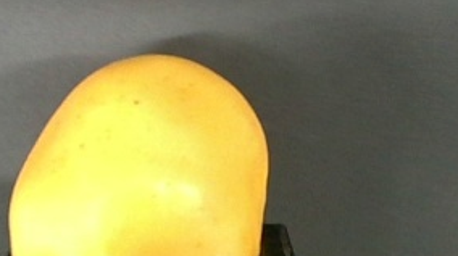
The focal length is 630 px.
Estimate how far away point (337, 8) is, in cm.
17.0
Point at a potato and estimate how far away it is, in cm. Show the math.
Location: (137, 202)
Endpoints: (12, 241), (258, 241)
Span in the image = 258 - 12 = 246 px
Real span ≈ 5.3 cm
Distance from the camera = focal length * real span / span in the image = 630 * 5.3 / 246 = 13.6 cm
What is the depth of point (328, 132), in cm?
18.0
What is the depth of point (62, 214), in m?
0.125
